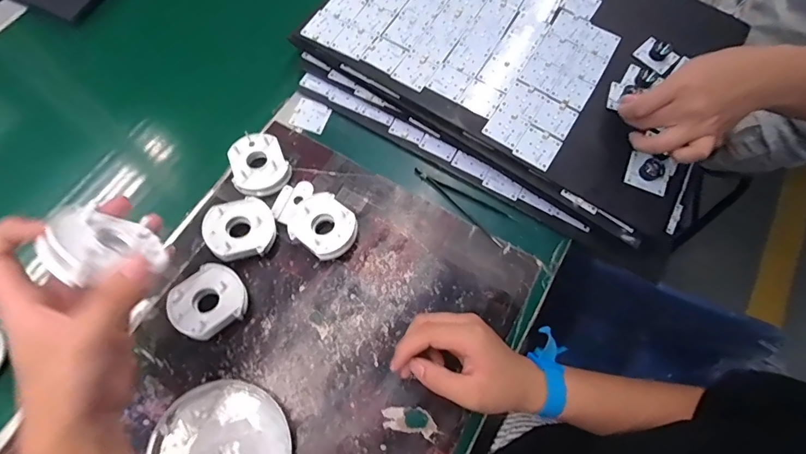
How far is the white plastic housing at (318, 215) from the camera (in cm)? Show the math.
Edges: (296, 206), (352, 245)
Actual size across the line of sight ~ 7.4 cm
Size in the image = sqrt((352 - 296)**2 + (245 - 206)**2) = 68 px
Focal length ~ 430 px
Distance = focal length * actual size / size in the image = 430 * 7.4 / 68 = 46.8 cm
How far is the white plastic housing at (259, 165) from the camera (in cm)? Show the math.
Edges: (230, 166), (291, 166)
Actual size across the line of sight ~ 7.1 cm
Size in the image = 291 - 230 = 61 px
Distance = focal length * actual size / size in the image = 430 * 7.1 / 61 = 50.0 cm
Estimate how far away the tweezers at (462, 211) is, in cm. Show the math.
Edges: (415, 167), (508, 246)
Actual size across the line of sight ~ 14.2 cm
Size in the image = sqrt((508 - 415)**2 + (246 - 167)**2) = 122 px
Distance = focal length * actual size / size in the image = 430 * 14.2 / 122 = 50.0 cm
